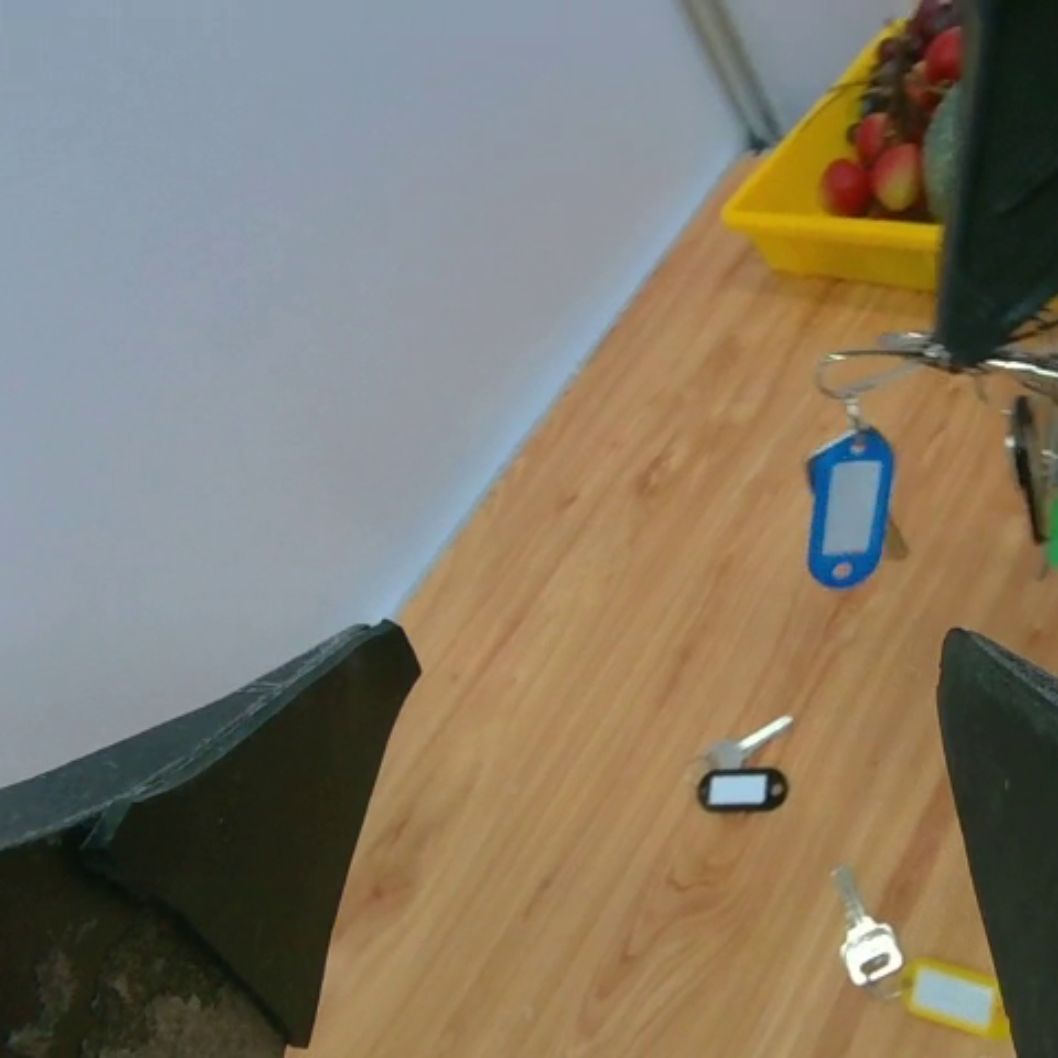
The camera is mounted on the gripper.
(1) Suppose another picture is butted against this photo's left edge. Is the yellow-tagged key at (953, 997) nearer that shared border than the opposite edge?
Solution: no
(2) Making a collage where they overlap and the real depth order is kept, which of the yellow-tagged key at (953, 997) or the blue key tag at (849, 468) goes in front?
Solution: the blue key tag
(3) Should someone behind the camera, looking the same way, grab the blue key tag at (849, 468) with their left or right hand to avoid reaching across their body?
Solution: right
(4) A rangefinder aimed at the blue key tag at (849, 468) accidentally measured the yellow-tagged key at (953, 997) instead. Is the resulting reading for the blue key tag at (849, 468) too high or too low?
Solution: too high
